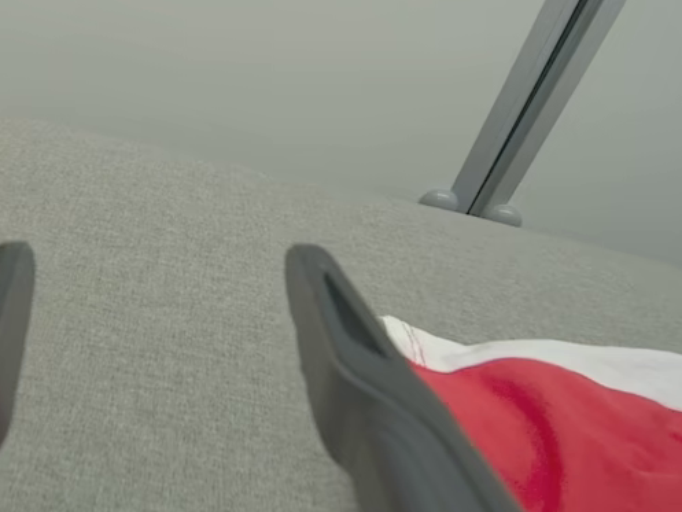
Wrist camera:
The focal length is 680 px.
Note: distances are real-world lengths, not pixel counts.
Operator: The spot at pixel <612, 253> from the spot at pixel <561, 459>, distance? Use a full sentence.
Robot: The vector from the spot at pixel <612, 253> to the spot at pixel <561, 459> has a length of 0.259 m.
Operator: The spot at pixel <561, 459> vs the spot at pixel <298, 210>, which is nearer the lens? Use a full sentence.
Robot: Of the spot at pixel <561, 459> and the spot at pixel <298, 210>, nearest the camera position is the spot at pixel <561, 459>.
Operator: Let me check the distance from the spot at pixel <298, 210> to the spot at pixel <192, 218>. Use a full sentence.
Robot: A string stretched from the spot at pixel <298, 210> to the spot at pixel <192, 218> would measure 0.069 m.
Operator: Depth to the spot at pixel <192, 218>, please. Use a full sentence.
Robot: The depth of the spot at pixel <192, 218> is 0.338 m.
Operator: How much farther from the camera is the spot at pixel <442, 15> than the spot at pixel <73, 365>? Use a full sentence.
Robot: Seen from the camera, the spot at pixel <442, 15> lies further off than the spot at pixel <73, 365> by about 0.431 m.
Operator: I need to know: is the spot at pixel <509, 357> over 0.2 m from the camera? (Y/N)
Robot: Y
